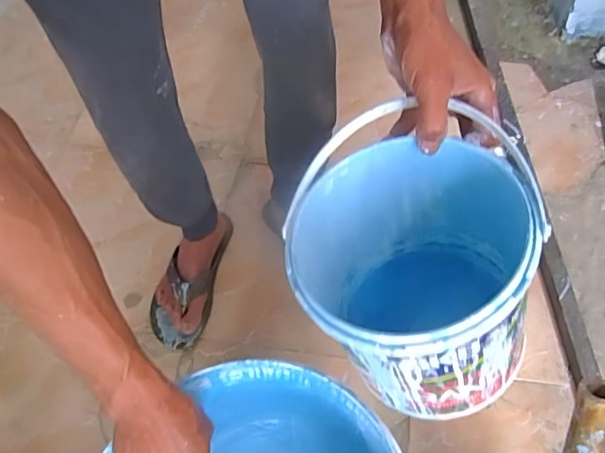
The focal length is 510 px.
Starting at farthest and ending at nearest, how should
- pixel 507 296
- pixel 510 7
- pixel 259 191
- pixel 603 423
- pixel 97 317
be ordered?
pixel 510 7, pixel 259 191, pixel 603 423, pixel 97 317, pixel 507 296

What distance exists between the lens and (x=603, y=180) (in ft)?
3.44

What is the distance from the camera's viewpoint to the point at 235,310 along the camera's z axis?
932mm

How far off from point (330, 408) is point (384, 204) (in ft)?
1.19

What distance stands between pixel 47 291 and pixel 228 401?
0.42 meters

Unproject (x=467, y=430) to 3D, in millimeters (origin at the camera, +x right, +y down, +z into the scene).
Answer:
(273, 338, 820)

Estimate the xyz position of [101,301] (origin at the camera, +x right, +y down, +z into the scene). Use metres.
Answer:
(-0.154, 0.058, 0.401)

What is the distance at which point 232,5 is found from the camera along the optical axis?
1375 mm

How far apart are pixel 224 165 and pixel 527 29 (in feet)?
2.89

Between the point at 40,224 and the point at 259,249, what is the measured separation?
0.63 meters

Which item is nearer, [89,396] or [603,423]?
[603,423]

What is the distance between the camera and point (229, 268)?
987 millimetres

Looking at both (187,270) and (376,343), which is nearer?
(376,343)

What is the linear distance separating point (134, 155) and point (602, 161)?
979 millimetres

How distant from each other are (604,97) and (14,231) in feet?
4.13

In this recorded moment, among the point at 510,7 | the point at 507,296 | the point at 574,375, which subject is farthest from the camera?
the point at 510,7

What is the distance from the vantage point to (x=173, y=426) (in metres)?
0.44

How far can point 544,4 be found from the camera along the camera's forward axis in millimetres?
1346

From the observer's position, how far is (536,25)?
4.294 feet

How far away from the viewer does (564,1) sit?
47.44 inches

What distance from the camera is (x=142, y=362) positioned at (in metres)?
0.42

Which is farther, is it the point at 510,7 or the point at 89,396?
the point at 510,7

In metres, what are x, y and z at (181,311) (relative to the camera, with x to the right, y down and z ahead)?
(-0.212, 0.149, 0.909)
